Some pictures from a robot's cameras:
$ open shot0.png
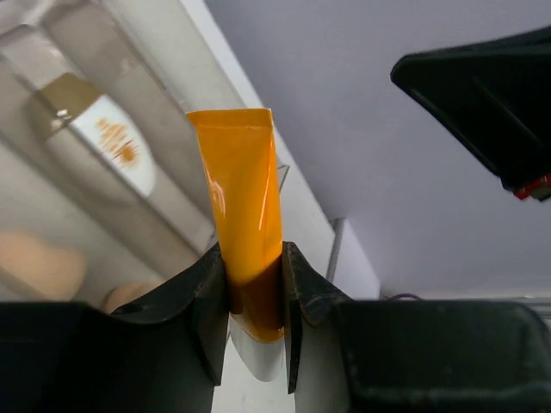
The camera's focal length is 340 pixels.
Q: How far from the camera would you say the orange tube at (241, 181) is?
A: 11.0 centimeters
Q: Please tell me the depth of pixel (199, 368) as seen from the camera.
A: 8.0 centimeters
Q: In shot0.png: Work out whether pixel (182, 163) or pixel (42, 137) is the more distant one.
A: pixel (182, 163)
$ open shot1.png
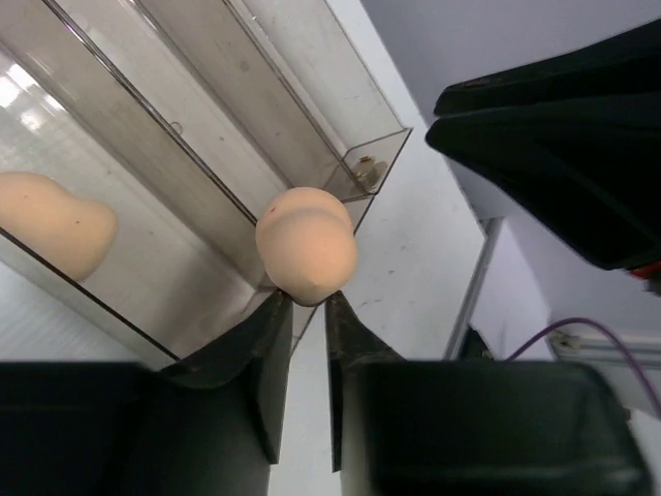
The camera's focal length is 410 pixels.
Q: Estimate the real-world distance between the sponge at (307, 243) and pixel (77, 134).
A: 15.9 centimeters
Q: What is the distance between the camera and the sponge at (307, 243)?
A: 13.3 centimeters
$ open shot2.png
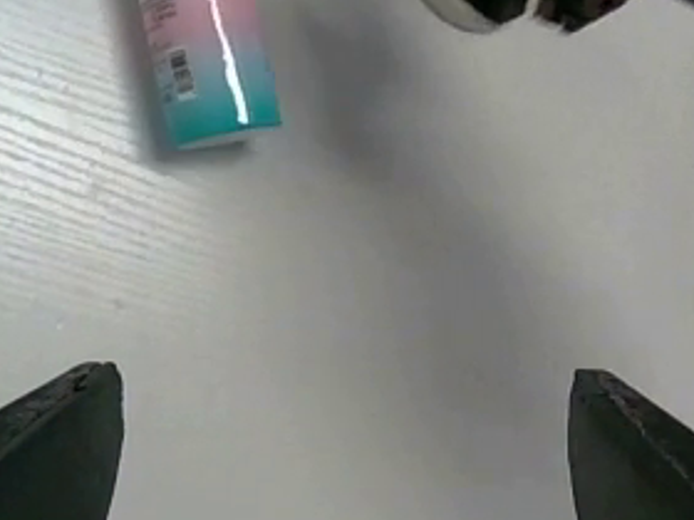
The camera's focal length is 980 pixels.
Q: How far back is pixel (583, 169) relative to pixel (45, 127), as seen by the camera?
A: 15.0 centimeters
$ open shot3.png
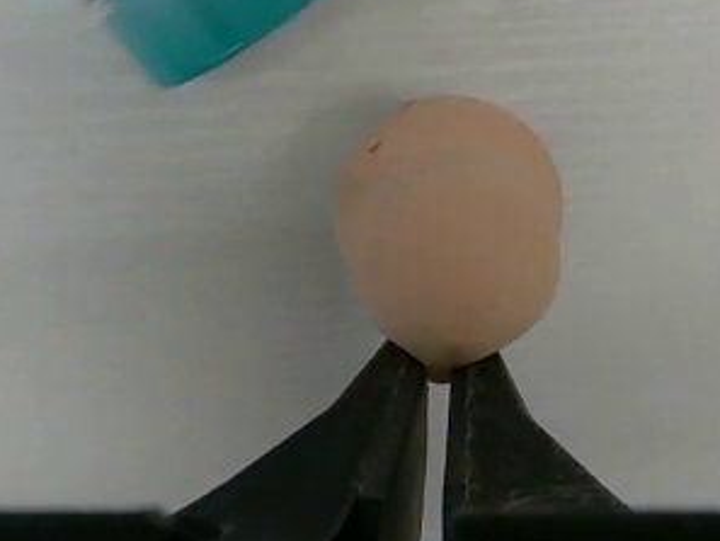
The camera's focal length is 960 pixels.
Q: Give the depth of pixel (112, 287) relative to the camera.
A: 22.1 centimeters
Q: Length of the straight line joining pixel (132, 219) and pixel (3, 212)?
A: 2.6 centimeters
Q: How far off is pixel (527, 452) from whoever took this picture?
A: 9.5 centimeters
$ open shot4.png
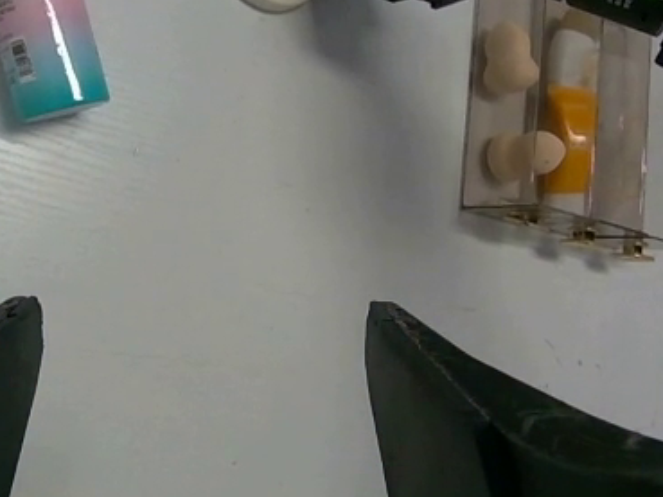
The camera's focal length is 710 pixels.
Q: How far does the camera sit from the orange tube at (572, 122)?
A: 61.2 centimeters
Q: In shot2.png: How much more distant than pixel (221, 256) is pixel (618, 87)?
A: 13.5 centimeters
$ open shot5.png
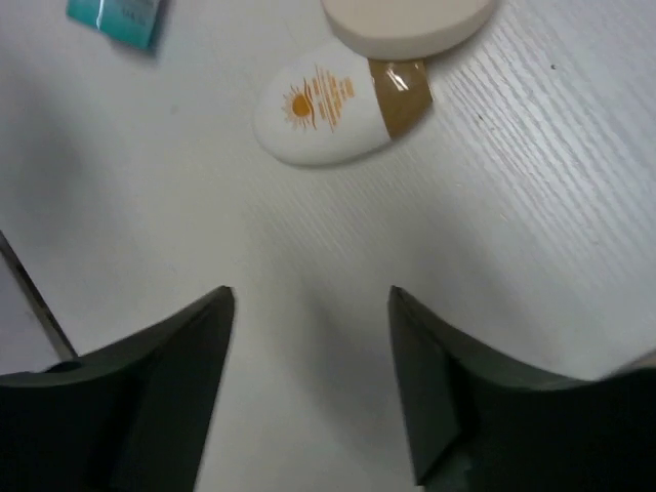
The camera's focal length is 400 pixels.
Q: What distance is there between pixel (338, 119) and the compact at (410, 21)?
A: 5.3 centimeters
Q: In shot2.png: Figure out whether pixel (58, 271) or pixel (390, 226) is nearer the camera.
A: pixel (58, 271)
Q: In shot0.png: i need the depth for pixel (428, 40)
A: 41.4 centimeters
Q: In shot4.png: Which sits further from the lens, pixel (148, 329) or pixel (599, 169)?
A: pixel (599, 169)
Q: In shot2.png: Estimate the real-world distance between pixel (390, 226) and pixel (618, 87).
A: 17.9 centimeters
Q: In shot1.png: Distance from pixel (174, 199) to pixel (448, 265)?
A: 33.0 centimeters
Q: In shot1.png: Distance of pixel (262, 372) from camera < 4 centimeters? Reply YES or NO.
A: NO
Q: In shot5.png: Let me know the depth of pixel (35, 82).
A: 29.9 centimeters
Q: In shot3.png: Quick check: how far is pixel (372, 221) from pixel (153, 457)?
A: 12.3 centimeters
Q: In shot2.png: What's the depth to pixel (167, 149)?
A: 40.2 centimeters
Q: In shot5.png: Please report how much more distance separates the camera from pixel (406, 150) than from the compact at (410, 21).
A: 3.9 centimeters
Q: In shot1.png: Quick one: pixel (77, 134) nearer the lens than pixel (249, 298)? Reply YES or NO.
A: YES
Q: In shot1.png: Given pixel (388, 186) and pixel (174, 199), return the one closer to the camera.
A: pixel (174, 199)
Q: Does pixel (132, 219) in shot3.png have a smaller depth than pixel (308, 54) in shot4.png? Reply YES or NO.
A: YES
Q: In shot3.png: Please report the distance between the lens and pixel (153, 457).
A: 24.1 centimeters
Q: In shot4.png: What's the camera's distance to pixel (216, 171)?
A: 40.7 centimeters
